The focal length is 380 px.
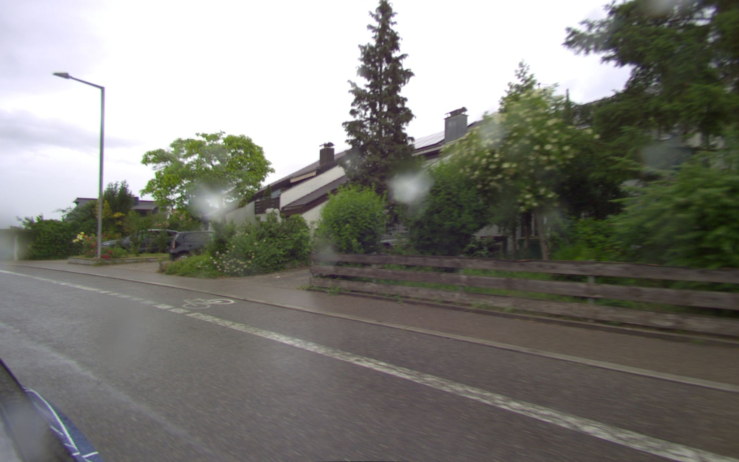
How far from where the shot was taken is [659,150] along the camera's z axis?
21.9ft

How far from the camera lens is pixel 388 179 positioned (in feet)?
50.3

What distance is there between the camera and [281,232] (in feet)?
44.6

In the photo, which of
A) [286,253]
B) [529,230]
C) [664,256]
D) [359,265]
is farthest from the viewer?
[286,253]

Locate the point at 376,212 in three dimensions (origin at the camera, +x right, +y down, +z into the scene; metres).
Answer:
(0.31, -0.40, 9.32)

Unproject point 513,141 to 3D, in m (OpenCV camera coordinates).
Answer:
(3.04, -1.73, 7.80)

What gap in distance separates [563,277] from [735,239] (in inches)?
86.1

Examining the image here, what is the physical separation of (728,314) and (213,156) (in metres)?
24.9

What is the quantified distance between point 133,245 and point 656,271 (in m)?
23.5

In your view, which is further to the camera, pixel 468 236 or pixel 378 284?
pixel 468 236

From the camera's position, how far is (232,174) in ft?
69.3

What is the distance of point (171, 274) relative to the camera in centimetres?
1347

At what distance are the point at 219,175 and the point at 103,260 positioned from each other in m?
6.66

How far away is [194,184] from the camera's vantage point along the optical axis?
20088 millimetres

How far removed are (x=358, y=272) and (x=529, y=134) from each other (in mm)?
4339

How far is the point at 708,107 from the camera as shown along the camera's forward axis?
6072mm

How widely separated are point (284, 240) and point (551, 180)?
8893 millimetres

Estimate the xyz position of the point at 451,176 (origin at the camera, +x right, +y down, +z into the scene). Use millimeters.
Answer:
(1816, -1081, 7960)

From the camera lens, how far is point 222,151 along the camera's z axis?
21.2 metres

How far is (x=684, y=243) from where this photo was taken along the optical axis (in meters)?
5.46

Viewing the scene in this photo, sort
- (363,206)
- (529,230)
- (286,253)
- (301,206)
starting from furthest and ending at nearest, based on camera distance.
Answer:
(301,206), (286,253), (529,230), (363,206)

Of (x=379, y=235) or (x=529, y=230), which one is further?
(x=529, y=230)

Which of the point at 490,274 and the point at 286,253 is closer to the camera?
the point at 490,274
